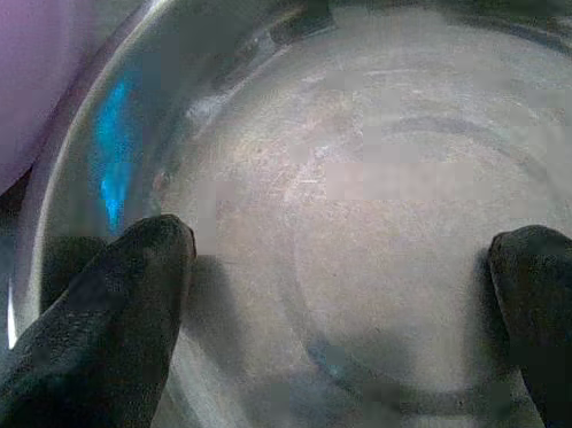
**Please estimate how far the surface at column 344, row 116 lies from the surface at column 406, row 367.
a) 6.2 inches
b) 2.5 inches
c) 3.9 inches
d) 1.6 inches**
b

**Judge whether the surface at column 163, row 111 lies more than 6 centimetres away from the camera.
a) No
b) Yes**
b

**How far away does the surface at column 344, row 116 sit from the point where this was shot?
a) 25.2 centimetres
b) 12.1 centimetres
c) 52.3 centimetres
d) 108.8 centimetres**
b

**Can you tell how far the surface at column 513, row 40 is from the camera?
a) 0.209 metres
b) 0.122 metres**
b

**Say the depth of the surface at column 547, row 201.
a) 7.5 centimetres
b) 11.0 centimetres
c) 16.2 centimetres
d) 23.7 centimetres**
b

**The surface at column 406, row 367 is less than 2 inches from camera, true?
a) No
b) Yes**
a

